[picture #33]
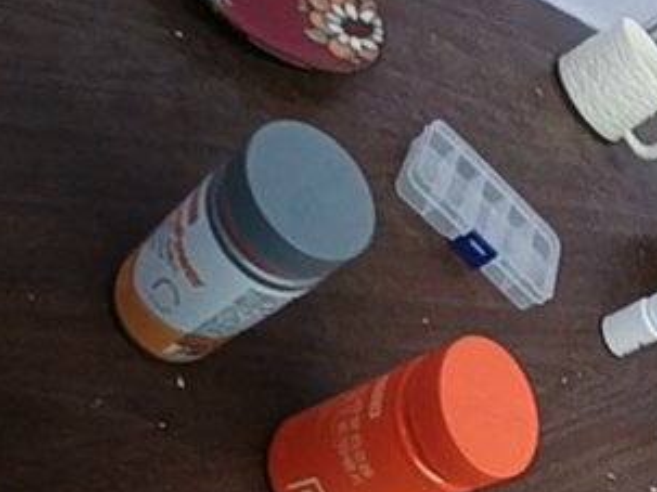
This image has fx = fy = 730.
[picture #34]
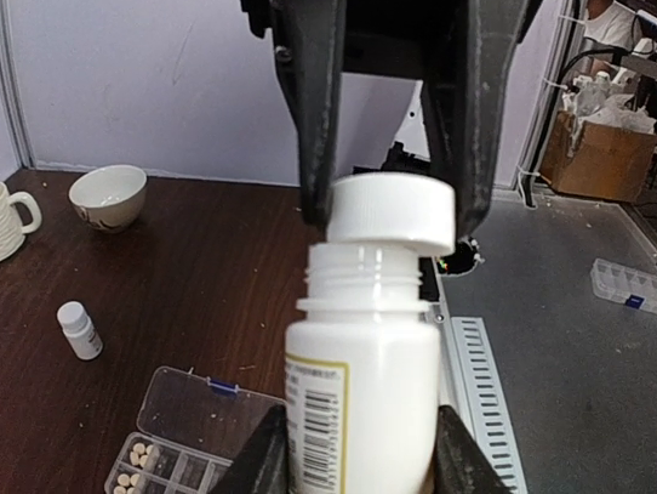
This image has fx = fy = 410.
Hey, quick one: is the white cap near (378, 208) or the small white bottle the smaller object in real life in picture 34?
white cap
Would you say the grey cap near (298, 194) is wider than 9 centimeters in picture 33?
No.
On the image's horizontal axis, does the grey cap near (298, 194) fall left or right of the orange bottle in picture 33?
left
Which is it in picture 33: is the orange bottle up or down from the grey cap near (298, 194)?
down
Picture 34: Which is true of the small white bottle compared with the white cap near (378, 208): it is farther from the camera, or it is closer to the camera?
farther
